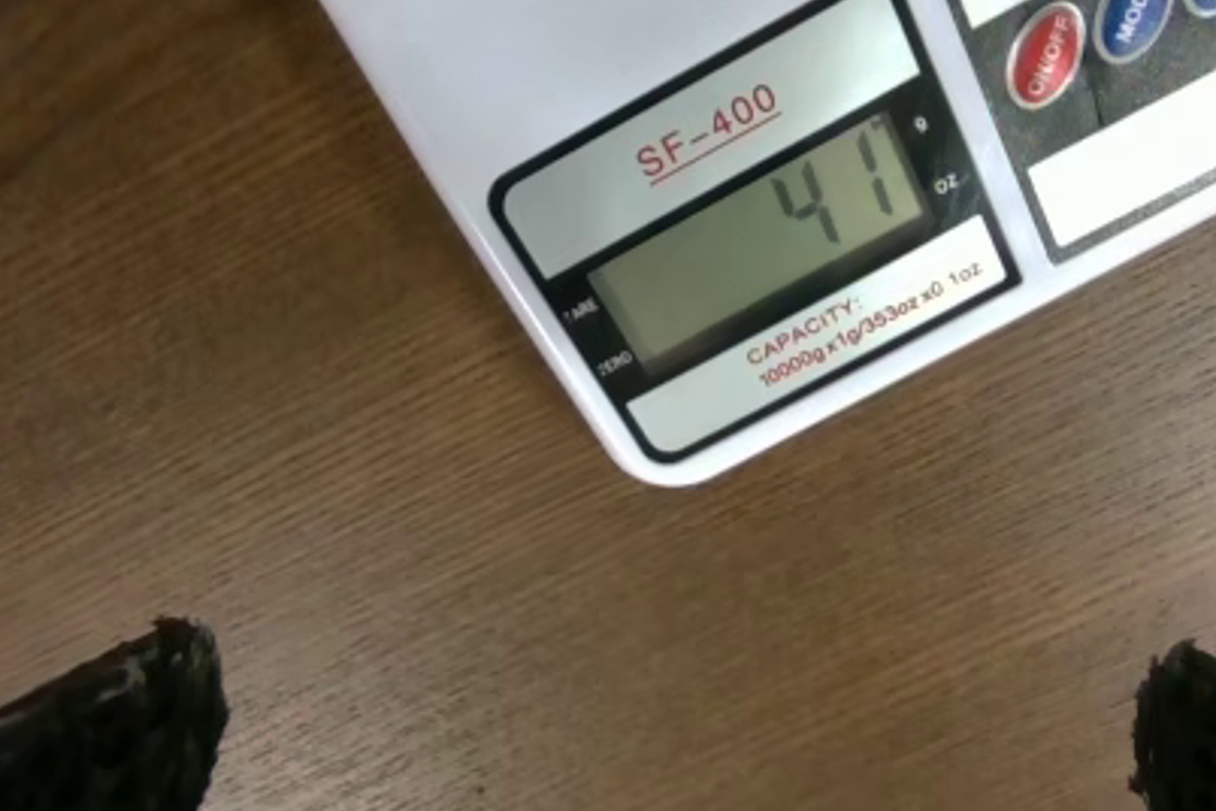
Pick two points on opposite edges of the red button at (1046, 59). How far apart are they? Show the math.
Real size ≈ 1.4 cm
Edges: (1046, 7), (1046, 104)
Size in the image = 104 - 7 = 97 px
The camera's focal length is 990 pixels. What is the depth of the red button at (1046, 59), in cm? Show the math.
Distance from the camera = focal length × real size / size in the image = 990 × 1.4 / 97 = 14.3 cm
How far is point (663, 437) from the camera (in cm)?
16.5
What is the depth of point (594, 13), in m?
0.139
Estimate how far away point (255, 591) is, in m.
0.188
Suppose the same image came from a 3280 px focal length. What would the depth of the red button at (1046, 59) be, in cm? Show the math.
Distance from the camera = focal length × real size / size in the image = 3280 × 1.4 / 97 = 47.3 cm
